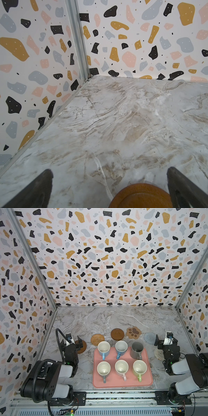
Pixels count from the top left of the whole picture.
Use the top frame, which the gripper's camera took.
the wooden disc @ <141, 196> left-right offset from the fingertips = 44 millimetres right
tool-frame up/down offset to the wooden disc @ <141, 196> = 88 millimetres down
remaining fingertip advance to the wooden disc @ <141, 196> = 31 millimetres
